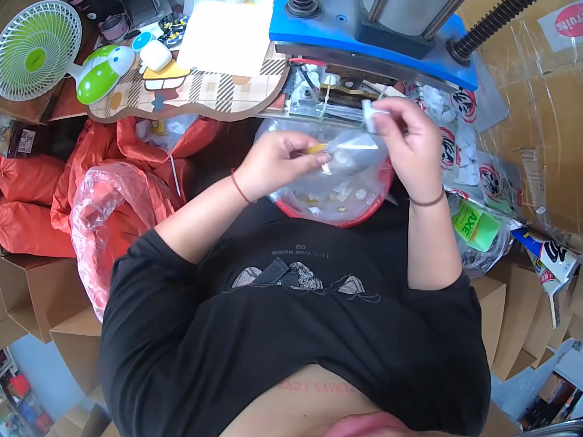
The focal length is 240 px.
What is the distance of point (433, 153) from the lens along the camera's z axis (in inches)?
9.26

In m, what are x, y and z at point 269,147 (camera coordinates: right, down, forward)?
(-0.028, -0.089, 0.298)

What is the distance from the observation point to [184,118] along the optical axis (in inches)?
21.70

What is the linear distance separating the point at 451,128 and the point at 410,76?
8.61 inches

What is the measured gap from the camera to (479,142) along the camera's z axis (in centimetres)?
31.4

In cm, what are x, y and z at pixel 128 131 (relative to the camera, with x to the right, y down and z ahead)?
(-43.0, -23.0, 50.8)

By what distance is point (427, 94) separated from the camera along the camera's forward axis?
0.37m

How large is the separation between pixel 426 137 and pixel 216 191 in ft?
0.88

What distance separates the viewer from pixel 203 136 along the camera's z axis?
21.66 inches

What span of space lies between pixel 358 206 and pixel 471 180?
1.048 feet

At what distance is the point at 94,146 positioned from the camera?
1.784 ft

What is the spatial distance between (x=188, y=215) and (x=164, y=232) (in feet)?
0.16

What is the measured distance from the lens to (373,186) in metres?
0.59

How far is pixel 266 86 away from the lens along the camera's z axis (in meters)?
0.40

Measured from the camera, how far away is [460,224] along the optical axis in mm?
452

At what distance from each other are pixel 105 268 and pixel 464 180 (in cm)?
76.7

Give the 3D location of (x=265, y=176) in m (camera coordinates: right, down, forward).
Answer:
(-0.032, -0.052, 0.296)

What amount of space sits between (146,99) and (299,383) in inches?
21.50
